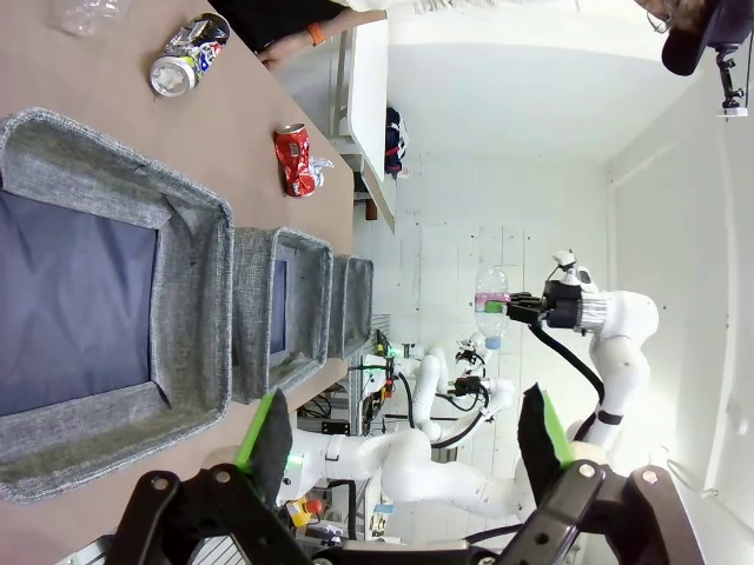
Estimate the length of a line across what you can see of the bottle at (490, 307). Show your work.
True size ~ 5.8 cm
Opposite edges: (475, 307), (506, 307)
Size in the image = 506 - 475 = 31 px
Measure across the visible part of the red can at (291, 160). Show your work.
True size ~ 4.9 cm
Opposite edges: (281, 162), (309, 159)
Size in the image = sqrt((309 - 281)**2 + (162 - 159)**2) = 28 px
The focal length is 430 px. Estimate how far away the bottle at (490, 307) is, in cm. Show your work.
Depth = focal length * true size / size in the image = 430 * 5.8 / 31 = 80.5 cm
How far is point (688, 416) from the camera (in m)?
1.94
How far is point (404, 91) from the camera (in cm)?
251.0
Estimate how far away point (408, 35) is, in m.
1.93
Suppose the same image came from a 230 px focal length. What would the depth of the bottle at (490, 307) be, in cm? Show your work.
Depth = focal length * true size / size in the image = 230 * 5.8 / 31 = 43.0 cm
